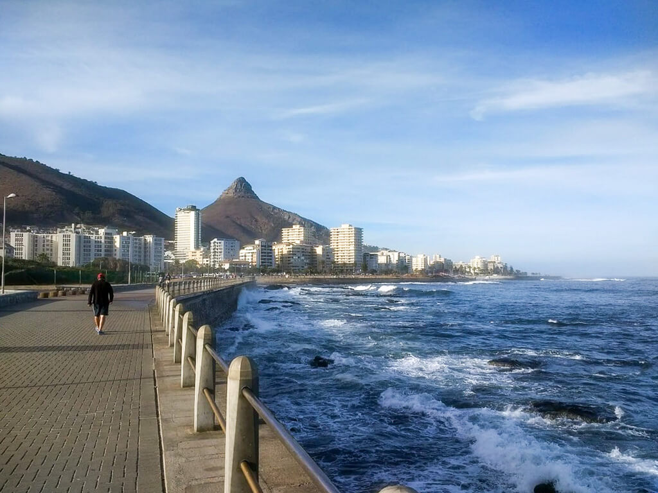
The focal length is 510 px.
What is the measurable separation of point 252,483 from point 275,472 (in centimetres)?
153

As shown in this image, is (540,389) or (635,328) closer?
(540,389)

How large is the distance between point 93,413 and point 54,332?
947 cm

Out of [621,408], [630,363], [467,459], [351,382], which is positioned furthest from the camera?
[630,363]

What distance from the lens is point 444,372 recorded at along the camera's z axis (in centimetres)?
1611

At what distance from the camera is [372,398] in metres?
12.5

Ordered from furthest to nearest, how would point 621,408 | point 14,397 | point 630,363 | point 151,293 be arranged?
point 151,293 → point 630,363 → point 621,408 → point 14,397

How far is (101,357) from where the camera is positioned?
32.6 ft

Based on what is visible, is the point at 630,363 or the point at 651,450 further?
the point at 630,363

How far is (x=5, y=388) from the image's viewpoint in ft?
23.6

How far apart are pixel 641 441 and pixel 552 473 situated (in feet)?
10.1

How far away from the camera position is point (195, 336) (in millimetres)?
6449

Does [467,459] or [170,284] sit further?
[170,284]

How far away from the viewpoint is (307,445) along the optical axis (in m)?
9.23

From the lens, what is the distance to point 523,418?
1105 cm

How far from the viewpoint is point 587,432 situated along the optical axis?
10.4 meters

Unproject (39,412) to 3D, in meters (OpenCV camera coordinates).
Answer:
(-3.36, 1.93, 5.95)

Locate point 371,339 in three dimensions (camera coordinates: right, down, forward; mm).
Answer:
(1952, 4337, 23766)

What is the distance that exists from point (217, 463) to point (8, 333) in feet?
40.9

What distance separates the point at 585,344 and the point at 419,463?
18419mm

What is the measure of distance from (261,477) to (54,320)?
16637mm

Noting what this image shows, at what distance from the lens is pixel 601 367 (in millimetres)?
17781

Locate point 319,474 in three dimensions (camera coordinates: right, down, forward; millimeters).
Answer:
(-34, 777, 1742)
